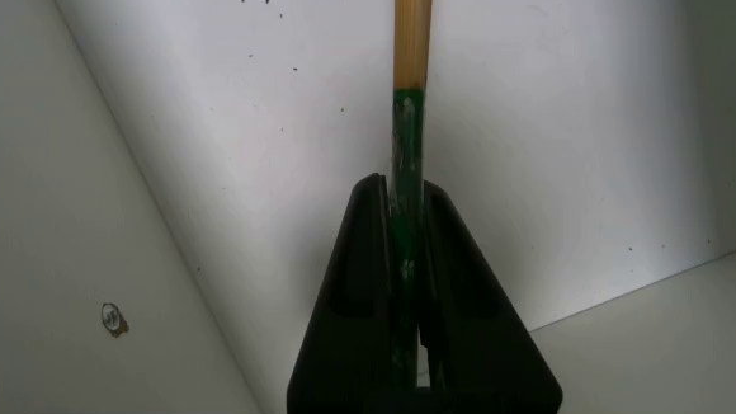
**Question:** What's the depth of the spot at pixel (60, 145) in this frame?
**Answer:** 5.2 in

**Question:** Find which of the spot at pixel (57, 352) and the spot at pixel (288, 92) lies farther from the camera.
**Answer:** The spot at pixel (288, 92)

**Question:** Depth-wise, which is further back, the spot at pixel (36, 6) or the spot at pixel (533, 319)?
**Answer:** The spot at pixel (533, 319)

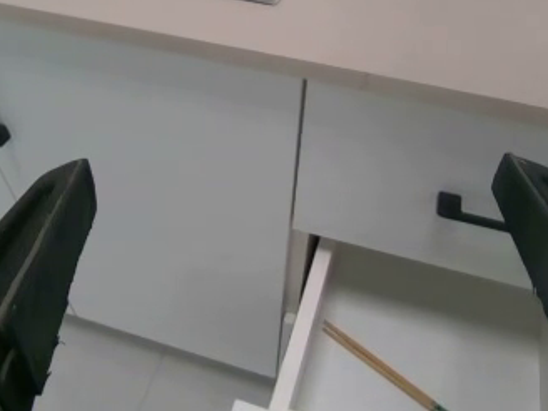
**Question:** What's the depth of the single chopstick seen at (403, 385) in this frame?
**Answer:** 27.0 in

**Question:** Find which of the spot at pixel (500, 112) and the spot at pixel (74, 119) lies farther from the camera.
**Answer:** The spot at pixel (74, 119)

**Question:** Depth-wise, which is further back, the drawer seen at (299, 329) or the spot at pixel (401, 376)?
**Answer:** The spot at pixel (401, 376)

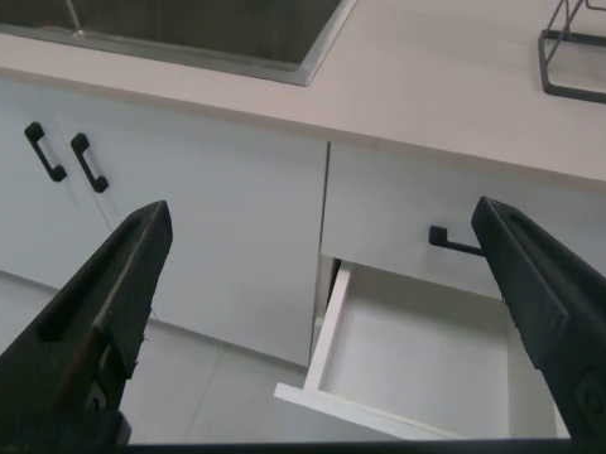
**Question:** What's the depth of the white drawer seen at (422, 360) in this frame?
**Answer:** 27.4 in

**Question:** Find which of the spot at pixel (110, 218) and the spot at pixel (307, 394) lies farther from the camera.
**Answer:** The spot at pixel (110, 218)

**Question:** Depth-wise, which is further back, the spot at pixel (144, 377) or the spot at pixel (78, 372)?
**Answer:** The spot at pixel (144, 377)

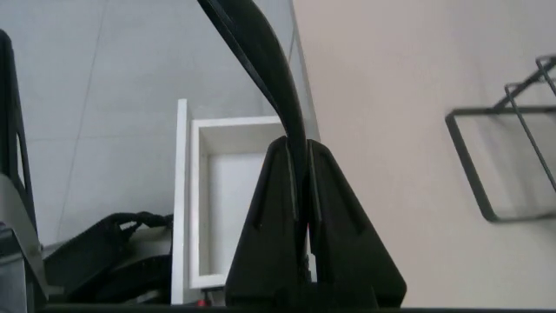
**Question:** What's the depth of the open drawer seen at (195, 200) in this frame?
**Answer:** 21.3 in

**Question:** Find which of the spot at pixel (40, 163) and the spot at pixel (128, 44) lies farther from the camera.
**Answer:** The spot at pixel (128, 44)

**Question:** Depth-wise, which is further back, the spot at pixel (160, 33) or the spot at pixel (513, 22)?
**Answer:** The spot at pixel (160, 33)

